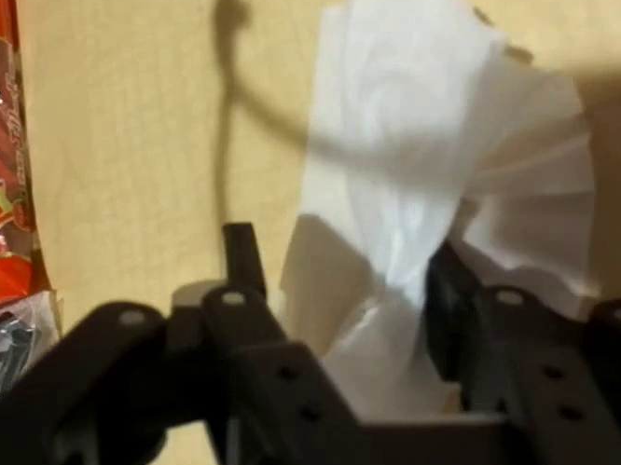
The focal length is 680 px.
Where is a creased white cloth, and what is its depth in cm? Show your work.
Position in the image: (448, 127)
Opposite edges: (302, 198), (592, 201)
Apparent size = √((592 - 302)² + (201 - 198)²) = 290 px
Actual size ≈ 7.6 cm
Distance = focal length · actual size / apparent size = 680 · 7.6 / 290 = 17.8 cm
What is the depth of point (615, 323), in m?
0.118
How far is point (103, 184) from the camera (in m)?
0.283
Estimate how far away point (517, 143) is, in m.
0.157
